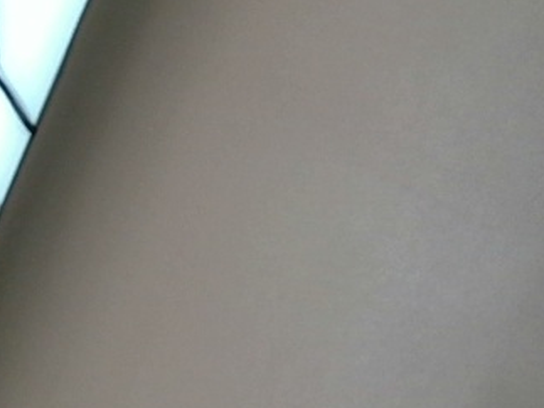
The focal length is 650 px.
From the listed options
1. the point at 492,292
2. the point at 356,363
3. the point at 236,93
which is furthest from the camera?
the point at 236,93

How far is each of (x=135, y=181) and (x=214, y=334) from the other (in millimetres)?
138

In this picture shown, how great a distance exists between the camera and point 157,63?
1.743ft

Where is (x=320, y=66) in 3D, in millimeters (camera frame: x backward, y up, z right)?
(-478, 98, 36)

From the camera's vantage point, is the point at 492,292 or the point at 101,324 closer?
the point at 492,292

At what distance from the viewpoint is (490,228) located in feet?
1.370

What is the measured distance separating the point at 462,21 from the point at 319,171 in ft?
0.461

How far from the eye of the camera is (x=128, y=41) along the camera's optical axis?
0.544m

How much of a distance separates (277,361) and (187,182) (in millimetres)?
152

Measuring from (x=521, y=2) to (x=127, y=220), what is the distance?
0.328m

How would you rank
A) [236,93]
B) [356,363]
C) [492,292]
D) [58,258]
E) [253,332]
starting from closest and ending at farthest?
[492,292], [356,363], [253,332], [236,93], [58,258]

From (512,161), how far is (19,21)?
41.1 cm

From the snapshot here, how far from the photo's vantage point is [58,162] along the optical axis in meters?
0.555

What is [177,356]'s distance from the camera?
1.606 ft

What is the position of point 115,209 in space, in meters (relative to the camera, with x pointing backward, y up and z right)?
(-0.528, -0.005, -0.124)

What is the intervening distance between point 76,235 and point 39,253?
0.129 feet

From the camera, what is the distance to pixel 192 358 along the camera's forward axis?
0.485m

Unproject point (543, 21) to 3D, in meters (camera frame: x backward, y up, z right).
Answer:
(-0.424, 0.119, 0.177)

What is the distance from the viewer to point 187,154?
510 millimetres

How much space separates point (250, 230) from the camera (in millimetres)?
481

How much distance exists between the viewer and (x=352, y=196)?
1.496 ft

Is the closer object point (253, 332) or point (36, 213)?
point (253, 332)

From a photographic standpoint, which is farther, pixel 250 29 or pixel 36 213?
pixel 36 213
